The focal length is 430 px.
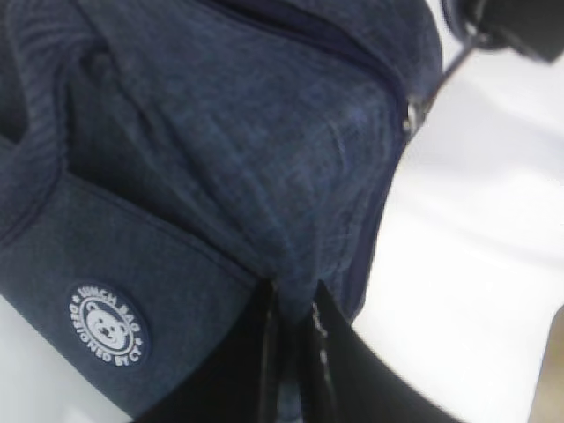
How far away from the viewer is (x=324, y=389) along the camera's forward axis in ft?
0.229

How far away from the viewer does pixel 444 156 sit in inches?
11.11

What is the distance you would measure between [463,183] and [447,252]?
0.160 ft

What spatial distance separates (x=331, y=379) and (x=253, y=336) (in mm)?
20

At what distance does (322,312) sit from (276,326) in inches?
0.41

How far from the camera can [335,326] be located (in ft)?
0.298

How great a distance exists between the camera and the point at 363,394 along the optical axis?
0.068m

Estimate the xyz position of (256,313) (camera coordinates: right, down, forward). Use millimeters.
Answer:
(-6, 26, 96)

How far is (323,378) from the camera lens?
0.073 meters

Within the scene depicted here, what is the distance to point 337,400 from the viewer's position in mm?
66

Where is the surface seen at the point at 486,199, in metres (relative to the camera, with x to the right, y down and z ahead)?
(0.129, 0.002, 0.275)

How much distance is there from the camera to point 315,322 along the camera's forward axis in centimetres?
9.1

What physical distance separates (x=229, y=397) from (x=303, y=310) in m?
0.033

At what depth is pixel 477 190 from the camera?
276 millimetres

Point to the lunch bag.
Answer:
[221, 159]
